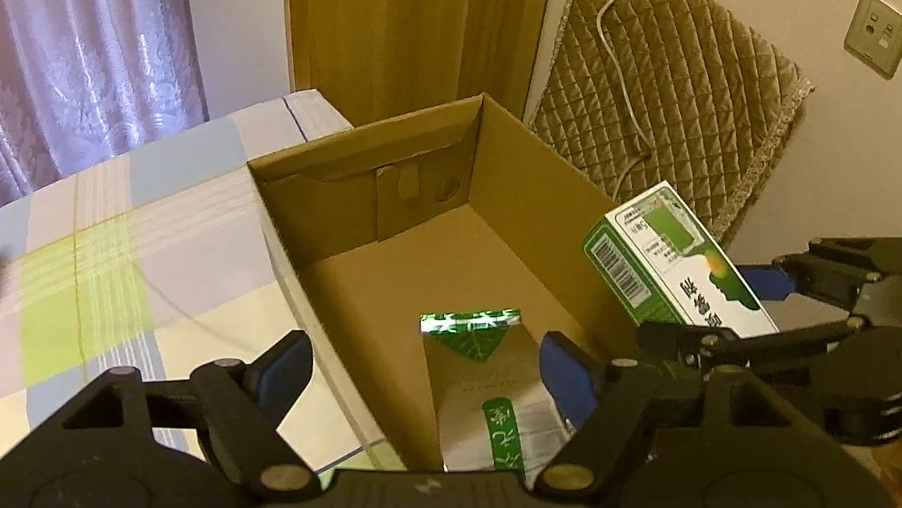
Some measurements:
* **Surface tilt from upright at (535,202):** 1°
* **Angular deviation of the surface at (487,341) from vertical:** 61°
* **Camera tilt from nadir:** 42°
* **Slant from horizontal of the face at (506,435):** 7°
